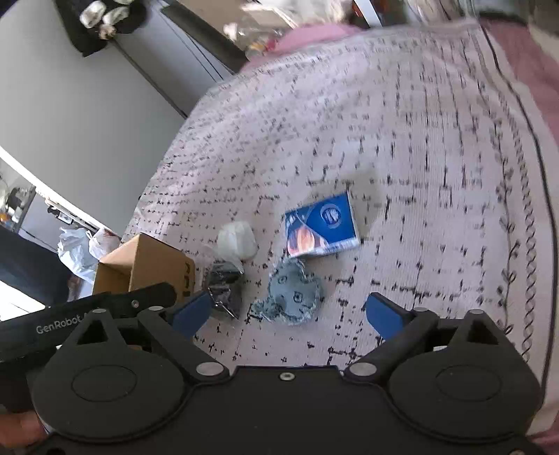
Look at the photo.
distance camera to the spot at pixel (200, 204) (mm): 415
distance camera to the spot at pixel (463, 63) (mm): 281
farther of the spot at pixel (229, 340) and the spot at pixel (372, 110): spot at pixel (372, 110)
farther from lens, the spot at pixel (247, 179) or the spot at pixel (153, 59): spot at pixel (153, 59)
camera-to-spot at pixel (245, 38) distance (mm): 710
